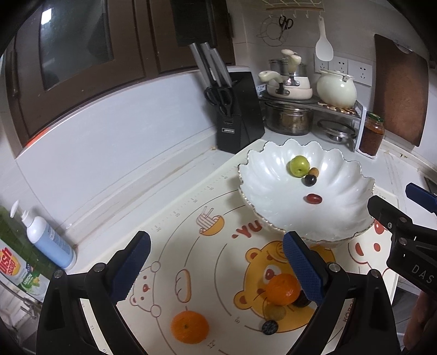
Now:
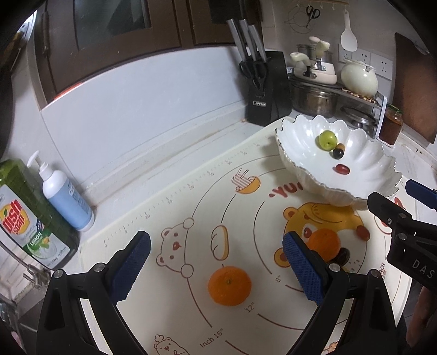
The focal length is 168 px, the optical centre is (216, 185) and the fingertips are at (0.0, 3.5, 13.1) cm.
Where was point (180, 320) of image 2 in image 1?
[153, 351]
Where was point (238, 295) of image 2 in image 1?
[197, 335]
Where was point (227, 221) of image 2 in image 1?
[190, 264]
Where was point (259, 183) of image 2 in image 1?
[222, 223]
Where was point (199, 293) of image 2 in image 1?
[167, 331]
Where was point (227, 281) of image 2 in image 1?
[184, 326]
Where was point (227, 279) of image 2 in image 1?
[184, 324]
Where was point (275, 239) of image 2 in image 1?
[236, 283]
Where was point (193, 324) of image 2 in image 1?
out of view
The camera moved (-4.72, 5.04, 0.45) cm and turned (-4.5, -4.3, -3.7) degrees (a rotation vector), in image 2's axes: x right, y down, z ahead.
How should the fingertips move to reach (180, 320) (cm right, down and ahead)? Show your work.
In image 1: (153, 351)
Lens distortion: too large to triangulate
Depth ≈ 15.1 cm
Right of the camera ≈ -4.4 cm
Down from the camera ≈ 16.2 cm
Offset = (right, down, depth) - fingertips = (-4.4, 16.2, 15.1) - (0.0, 3.5, 13.1) = (-4.4, 12.7, 2.0) cm
Between the fingers? no
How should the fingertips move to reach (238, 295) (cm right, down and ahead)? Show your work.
In image 1: (197, 335)
Lens distortion: too large to triangulate
Depth ≈ 14.5 cm
Right of the camera ≈ 2.2 cm
Down from the camera ≈ 11.3 cm
Offset = (right, down, depth) - fingertips = (2.2, 11.3, 14.5) - (0.0, 3.5, 13.1) = (2.2, 7.8, 1.4) cm
Between the fingers? no
